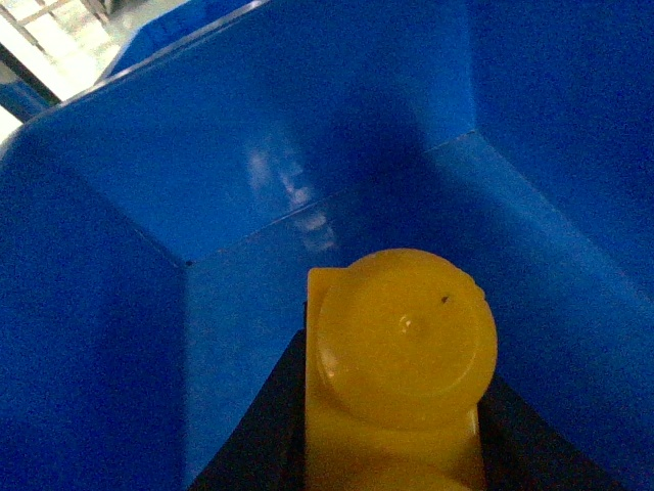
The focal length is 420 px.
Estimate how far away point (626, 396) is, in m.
0.221
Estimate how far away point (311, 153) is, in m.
0.349
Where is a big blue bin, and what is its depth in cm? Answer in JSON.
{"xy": [308, 135], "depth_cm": 33.7}
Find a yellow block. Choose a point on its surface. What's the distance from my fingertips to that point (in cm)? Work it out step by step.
Where the fingertips would meet: pixel (371, 347), depth ≈ 10.0 cm
Yellow block: pixel (403, 340), depth ≈ 6.5 cm
Ahead = object depth - fingertip depth = 6.5 - 10.0 = -3.5 cm
Right of the fingertips ≈ 0.2 cm
Down from the fingertips ≈ -0.9 cm
Straight-line distance = √(ahead² + right² + down²) = √((-3.5)² + 0.2² + (-0.9)²) = 3.6 cm
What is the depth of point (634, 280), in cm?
25.2
